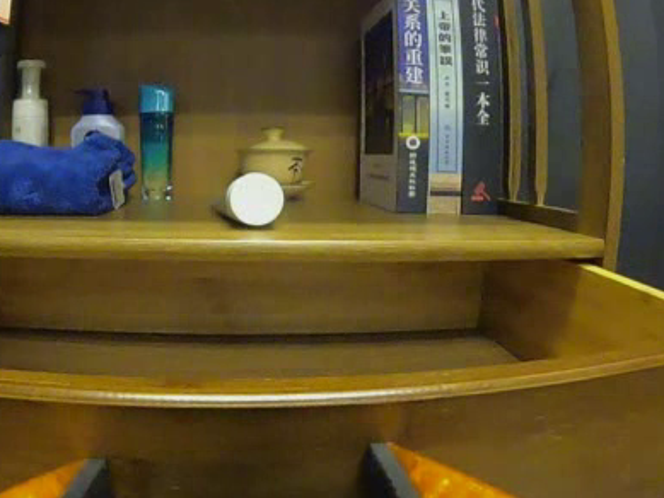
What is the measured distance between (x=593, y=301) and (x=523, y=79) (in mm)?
284

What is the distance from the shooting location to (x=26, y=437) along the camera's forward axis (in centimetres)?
13.7

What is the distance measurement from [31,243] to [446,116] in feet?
1.27

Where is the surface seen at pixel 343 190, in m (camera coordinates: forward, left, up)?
(0.726, -0.017, 0.087)

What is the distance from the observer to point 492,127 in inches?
20.79

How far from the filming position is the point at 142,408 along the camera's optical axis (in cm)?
14.2

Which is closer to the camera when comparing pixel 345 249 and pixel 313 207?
pixel 345 249

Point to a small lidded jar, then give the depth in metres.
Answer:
(273, 159), 0.623 metres

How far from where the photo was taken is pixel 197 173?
69.5 centimetres

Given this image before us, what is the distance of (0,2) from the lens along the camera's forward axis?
1.870 feet

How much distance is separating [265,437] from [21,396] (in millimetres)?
71

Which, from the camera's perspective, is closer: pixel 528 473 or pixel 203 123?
pixel 528 473

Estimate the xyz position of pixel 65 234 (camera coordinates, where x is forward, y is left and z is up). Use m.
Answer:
(0.353, 0.182, 0.011)

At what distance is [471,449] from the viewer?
0.17 meters

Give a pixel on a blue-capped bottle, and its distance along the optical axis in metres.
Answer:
(96, 115), 0.619 metres

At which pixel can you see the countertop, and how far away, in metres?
(321,236), 0.377 metres

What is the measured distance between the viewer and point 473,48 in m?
0.51

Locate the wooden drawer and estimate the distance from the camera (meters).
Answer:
(222, 422), 0.147 meters

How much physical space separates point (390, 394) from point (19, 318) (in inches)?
16.60

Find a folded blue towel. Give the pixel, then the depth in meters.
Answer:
[28,178], 0.438 meters

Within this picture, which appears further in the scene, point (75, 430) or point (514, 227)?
point (514, 227)

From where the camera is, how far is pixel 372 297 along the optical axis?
0.51m

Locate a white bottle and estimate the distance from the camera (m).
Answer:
[28,103], 0.590 m
